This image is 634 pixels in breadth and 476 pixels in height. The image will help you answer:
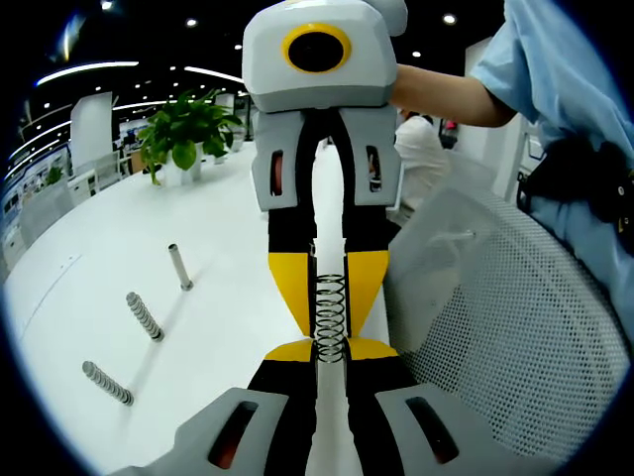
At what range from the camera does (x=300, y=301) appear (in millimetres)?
104

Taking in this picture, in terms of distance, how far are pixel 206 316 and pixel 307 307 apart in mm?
149

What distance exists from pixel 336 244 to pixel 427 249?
5.60 inches

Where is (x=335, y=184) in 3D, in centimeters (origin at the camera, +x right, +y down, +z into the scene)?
(2.8, -16.7, 61.3)

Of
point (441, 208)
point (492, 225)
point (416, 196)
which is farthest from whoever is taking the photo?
point (416, 196)

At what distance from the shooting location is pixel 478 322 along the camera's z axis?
15.1cm

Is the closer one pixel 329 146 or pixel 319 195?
pixel 319 195

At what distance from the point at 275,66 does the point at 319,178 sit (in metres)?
0.594

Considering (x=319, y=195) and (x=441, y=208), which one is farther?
(x=319, y=195)

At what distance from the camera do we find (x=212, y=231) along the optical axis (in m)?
0.329

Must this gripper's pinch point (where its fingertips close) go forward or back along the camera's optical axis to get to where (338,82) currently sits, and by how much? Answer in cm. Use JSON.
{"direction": "back", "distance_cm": 3.5}

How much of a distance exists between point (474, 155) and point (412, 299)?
6.531 feet

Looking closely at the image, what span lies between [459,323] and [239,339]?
0.707 ft

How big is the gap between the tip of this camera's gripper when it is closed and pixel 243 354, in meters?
0.099

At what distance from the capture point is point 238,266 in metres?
0.263

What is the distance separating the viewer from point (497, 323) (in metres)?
0.132

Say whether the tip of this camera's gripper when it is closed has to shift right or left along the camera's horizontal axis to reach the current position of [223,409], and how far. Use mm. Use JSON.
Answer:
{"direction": "left", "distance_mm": 35}

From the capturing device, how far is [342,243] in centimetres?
33.5

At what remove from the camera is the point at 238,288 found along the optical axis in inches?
9.03

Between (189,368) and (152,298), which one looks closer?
(189,368)

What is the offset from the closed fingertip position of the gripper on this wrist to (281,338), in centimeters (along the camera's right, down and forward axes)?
(-4.5, 3.3, 6.5)

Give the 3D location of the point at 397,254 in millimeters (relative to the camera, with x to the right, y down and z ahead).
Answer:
(101, 18, 284)

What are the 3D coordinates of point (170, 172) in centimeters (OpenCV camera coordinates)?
(-48.3, -21.5, 50.0)

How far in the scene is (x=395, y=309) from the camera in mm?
235

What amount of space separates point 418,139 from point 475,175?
1.795 ft

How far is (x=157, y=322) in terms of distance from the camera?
16.1 cm

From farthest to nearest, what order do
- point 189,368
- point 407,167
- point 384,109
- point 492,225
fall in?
point 407,167 > point 492,225 > point 189,368 > point 384,109
